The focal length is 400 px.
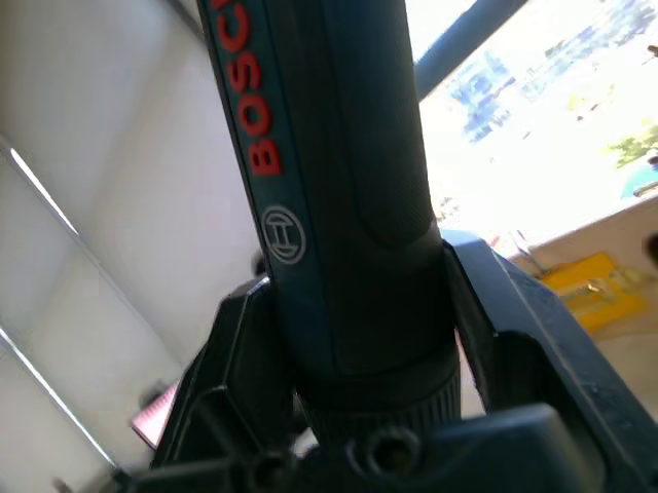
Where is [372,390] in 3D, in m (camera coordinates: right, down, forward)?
(0.008, 0.028, 0.077)

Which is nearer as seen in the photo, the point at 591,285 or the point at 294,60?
the point at 294,60

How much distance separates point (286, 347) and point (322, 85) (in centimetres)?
5.1

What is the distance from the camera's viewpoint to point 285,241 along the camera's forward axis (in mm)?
71

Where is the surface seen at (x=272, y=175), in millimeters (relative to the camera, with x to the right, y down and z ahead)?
(-9, -11, 66)

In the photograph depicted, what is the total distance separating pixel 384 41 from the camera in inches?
2.48

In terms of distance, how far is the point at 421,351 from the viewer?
0.254ft

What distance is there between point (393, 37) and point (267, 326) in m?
0.057

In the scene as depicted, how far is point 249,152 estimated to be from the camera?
0.067 m

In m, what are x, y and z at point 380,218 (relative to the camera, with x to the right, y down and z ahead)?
(0.009, -0.004, 0.068)

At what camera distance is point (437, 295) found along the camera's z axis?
0.257 ft

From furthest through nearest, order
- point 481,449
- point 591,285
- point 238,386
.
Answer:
point 591,285, point 238,386, point 481,449

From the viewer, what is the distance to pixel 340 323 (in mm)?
73

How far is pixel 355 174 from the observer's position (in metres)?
0.065

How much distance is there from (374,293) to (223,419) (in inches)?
1.28

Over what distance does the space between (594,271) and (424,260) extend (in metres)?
0.241

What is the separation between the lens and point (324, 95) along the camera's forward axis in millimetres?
61

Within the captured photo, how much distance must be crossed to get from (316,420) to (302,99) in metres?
0.065

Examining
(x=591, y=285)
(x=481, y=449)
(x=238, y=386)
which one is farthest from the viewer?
(x=591, y=285)

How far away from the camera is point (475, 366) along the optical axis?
0.228 ft

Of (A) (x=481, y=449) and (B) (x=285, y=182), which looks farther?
(B) (x=285, y=182)

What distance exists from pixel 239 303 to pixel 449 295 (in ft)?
0.137
